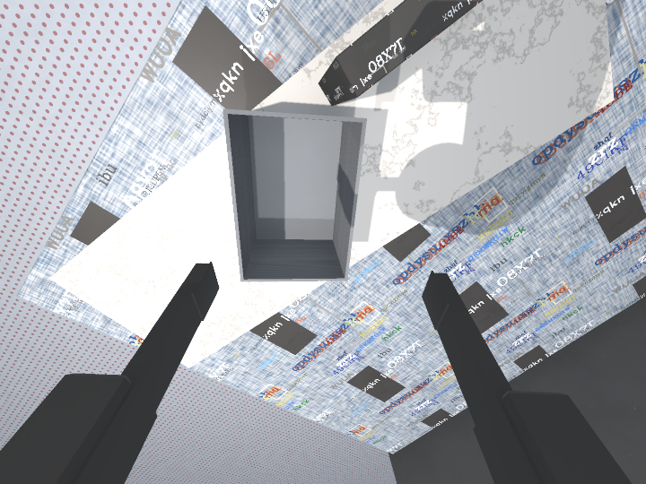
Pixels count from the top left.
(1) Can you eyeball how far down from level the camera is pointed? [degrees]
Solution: 63
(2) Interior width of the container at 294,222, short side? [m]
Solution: 0.100
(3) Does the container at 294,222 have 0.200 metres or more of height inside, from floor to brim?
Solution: No.
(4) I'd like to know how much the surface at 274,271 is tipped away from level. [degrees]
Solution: 90
